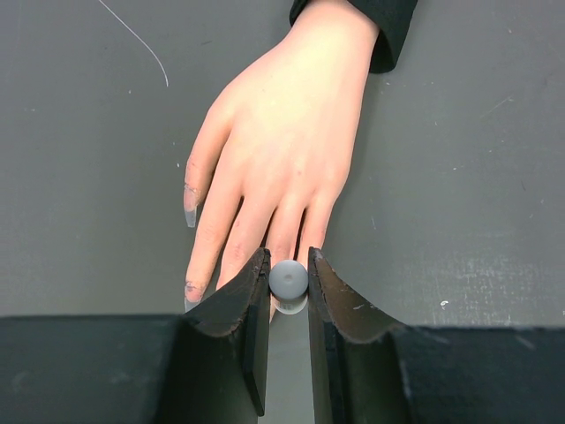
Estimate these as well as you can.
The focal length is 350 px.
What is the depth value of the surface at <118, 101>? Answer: 23.9 cm.
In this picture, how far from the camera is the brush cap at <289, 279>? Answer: 12.3 cm.
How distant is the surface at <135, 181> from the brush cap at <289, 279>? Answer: 15.4 cm.
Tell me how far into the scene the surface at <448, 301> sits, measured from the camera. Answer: 19.8 cm.
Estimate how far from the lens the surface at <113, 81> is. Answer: 24.2 cm.
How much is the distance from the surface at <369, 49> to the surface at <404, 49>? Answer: 4.4 cm.
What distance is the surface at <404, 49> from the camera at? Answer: 21.8 cm.
